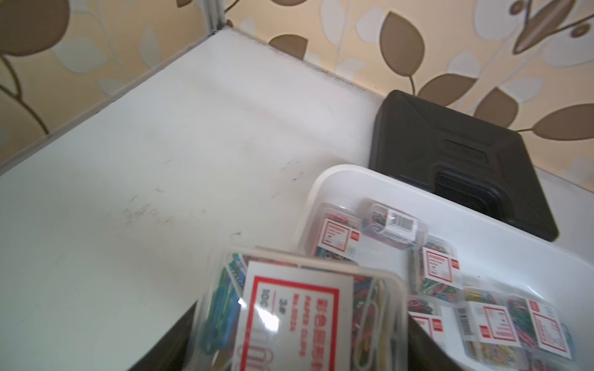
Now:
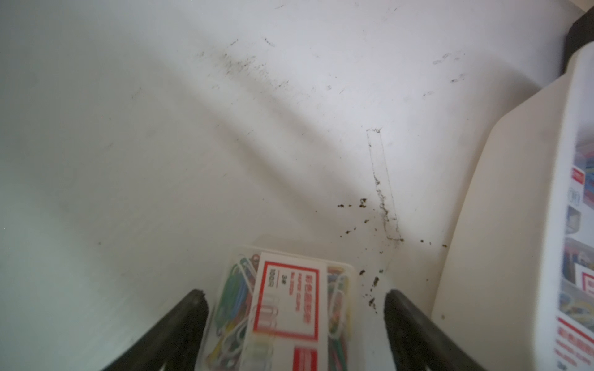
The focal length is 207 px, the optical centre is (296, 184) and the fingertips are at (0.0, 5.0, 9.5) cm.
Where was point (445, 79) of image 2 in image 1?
[288, 180]
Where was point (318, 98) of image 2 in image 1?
[194, 221]
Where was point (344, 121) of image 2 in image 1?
[214, 233]
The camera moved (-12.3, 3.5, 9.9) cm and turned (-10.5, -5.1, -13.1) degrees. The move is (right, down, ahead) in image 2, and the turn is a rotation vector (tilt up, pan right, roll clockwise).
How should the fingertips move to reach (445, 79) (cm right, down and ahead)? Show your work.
In image 1: (288, 180)
Lens distortion: small
With the camera's turn undone = (288, 180) rotated by (10.5, 5.1, 13.1) degrees = (312, 142)
Shift in x = 312 - 445 = -133 px
Pixels from centre = 312 - 296 = 16 px
Depth = (focal length * move right - pixels from centre * move ahead) / shift = (207 * (-12.3) - 16 * 9.9) / (-133) = (-2546.1 - 158.4) / (-133) = -2704.5 / (-133) = 20.3 cm
Right of the camera ≈ 14.6 cm
Down from the camera ≈ -9.7 cm
Offset = (right, down, depth) - fingertips = (14.6, -9.7, 20.3) - (0.0, 5.0, 9.5) = (14.6, -14.7, 10.8) cm
Would closing now pinch that exact spot? no
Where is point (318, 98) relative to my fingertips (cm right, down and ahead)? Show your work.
In image 1: (194, 221)
Lens distortion: small
With the camera's turn undone = (194, 221) rotated by (10.5, 5.1, 13.1) degrees = (215, 161)
Shift in x = 215 - 318 = -103 px
Pixels from centre = 215 - 296 = -81 px
Depth = (focal length * move right - pixels from centre * move ahead) / shift = (207 * (-12.3) - (-81) * 9.9) / (-103) = (-2546.1 - (-801.9)) / (-103) = -1744.2 / (-103) = 16.9 cm
Right of the camera ≈ 1.8 cm
Down from the camera ≈ -6.7 cm
Offset = (right, down, depth) - fingertips = (1.8, -6.7, 16.9) - (0.0, 5.0, 9.5) = (1.8, -11.7, 7.4) cm
Would closing now pinch that exact spot? no
